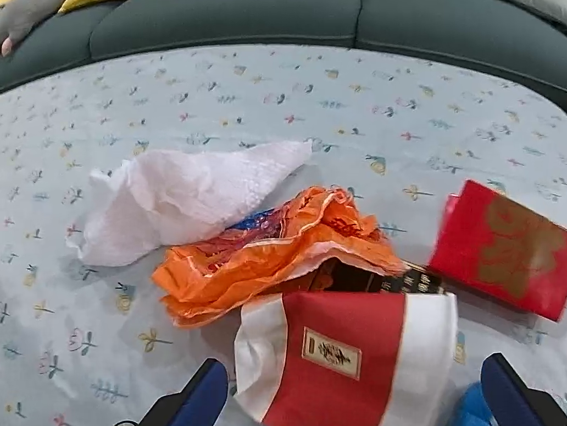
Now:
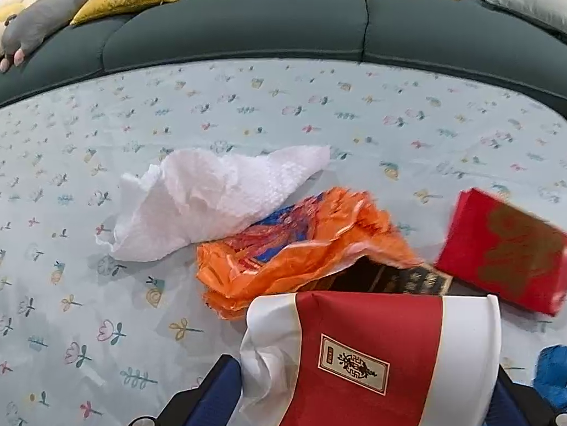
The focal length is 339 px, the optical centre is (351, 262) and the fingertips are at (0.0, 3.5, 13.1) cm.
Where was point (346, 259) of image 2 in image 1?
[310, 261]
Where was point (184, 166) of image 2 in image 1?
[152, 168]
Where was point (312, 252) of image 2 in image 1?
[274, 252]
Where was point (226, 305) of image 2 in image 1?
[181, 311]
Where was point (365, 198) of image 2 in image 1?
[340, 193]
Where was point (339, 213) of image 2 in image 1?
[306, 208]
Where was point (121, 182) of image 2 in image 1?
[92, 180]
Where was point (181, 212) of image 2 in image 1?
[149, 217]
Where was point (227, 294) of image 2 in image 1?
[182, 298]
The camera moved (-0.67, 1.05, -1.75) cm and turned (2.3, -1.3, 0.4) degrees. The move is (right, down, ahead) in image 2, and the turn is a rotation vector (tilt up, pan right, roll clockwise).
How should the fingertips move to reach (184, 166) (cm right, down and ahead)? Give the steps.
In image 1: (152, 168)
Lens distortion: too large to triangulate
Estimated depth ≈ 17.1 cm
Right of the camera ≈ -9.5 cm
Down from the camera ≈ -5.4 cm
From the fingertips = (right, down, depth) - fingertips = (-9.5, -5.4, 17.1) - (0.0, 3.5, 13.1) = (-9.5, -8.9, 4.0) cm
Between the fingers? no
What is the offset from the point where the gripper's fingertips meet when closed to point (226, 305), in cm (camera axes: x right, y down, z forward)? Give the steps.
In image 1: (181, 311)
Lens distortion: large, but it has little effect on this depth
With the camera's turn undone = (181, 311) rotated by (-2.3, 1.3, -0.4) degrees = (190, 326)
Shift in x = 190 - 226 = -36 px
Pixels from centre = 190 - 351 = -161 px
Depth = (focal length · move right - pixels from centre · move ahead) / shift = (339 · (-0.67) - (-161) · (-1.75)) / (-36) = (-227.13 - 281.75) / (-36) = -508.88 / (-36) = 14.1 cm
Right of the camera ≈ -5.5 cm
Down from the camera ≈ 1.9 cm
From the fingertips = (right, down, depth) - fingertips = (-5.5, 1.9, 14.1) - (0.0, 3.5, 13.1) = (-5.5, -1.6, 1.0) cm
Between the fingers? no
